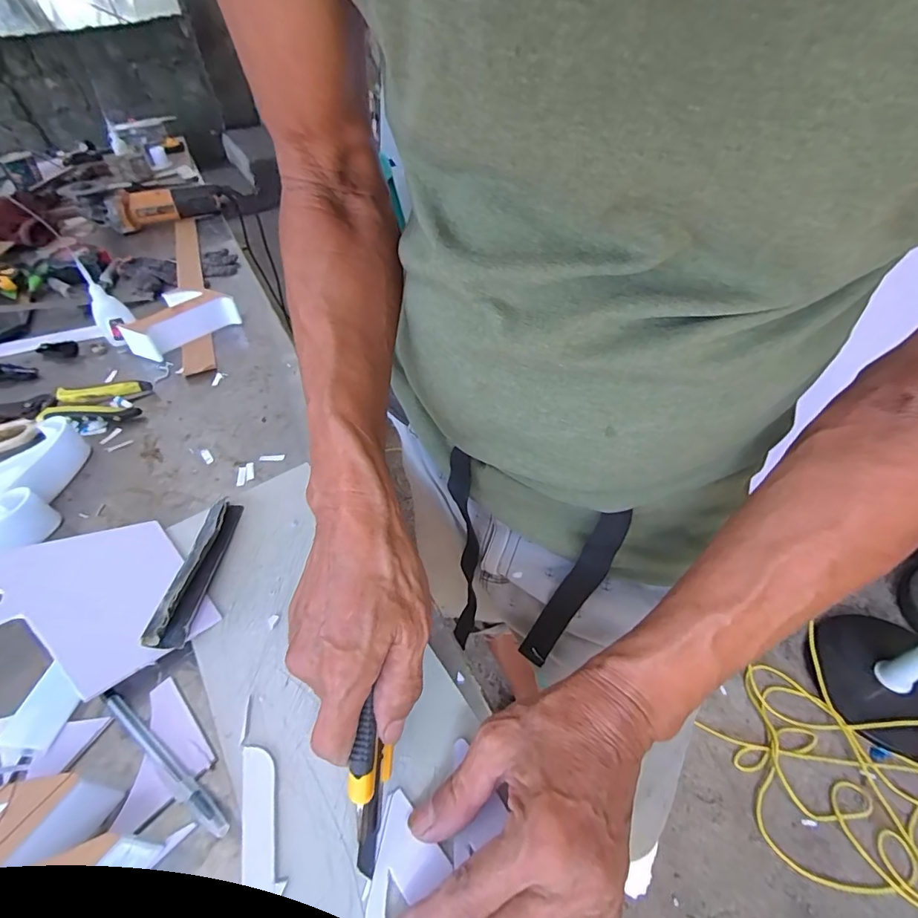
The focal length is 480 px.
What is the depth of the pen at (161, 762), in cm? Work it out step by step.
Opposite edges: (102, 695), (227, 833)
Physical size across the view ~ 11.3 cm
Apparent size = sqrt((227 - 102)**2 + (833 - 695)**2) = 186 px
Depth = focal length * physical size / apparent size = 480 * 11.3 / 186 = 29.2 cm
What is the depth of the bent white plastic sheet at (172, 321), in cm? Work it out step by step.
Opposite edges: (127, 346), (231, 297)
Physical size across the view ~ 15.6 cm
Apparent size = sqrt((231 - 127)**2 + (346 - 297)**2) = 115 px
Depth = focal length * physical size / apparent size = 480 * 15.6 / 115 = 65.1 cm
